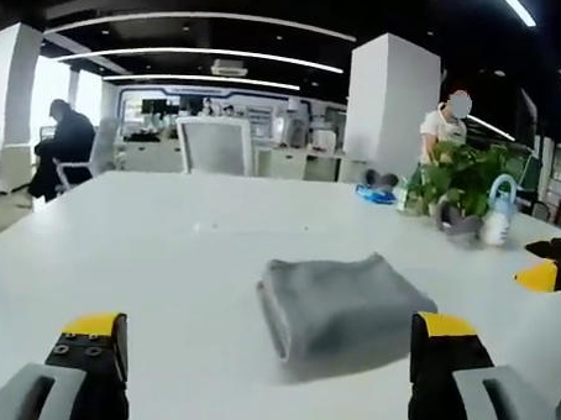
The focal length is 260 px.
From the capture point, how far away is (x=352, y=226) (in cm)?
65.1

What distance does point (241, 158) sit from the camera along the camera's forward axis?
48.96 inches

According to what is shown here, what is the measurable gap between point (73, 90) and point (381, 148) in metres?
6.023

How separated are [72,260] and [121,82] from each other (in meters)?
6.917

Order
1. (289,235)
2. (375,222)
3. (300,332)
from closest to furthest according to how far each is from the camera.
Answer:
(300,332)
(289,235)
(375,222)

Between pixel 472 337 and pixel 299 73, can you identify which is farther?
pixel 299 73

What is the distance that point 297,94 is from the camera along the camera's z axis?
19.451 ft

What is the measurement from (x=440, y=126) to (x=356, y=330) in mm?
1664

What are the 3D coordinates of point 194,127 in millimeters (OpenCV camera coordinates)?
(-440, -417, 1245)

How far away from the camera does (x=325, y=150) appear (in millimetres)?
3166

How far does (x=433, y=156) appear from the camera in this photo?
0.810 m

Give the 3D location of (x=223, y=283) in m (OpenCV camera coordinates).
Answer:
(-0.081, 0.104, 0.354)

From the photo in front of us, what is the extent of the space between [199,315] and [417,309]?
0.252 m

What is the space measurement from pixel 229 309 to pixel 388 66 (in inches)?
143.51

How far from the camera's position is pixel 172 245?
0.440 meters

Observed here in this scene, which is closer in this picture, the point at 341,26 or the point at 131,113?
the point at 341,26

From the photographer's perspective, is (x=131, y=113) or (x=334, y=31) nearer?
(x=334, y=31)

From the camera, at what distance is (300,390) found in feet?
0.636

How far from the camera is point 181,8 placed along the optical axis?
2777 mm

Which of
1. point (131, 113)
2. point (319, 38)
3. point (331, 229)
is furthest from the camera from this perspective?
point (131, 113)

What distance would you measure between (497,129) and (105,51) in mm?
8775

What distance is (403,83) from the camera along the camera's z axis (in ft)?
9.834

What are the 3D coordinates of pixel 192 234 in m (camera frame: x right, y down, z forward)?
(-0.176, 0.049, 0.500)
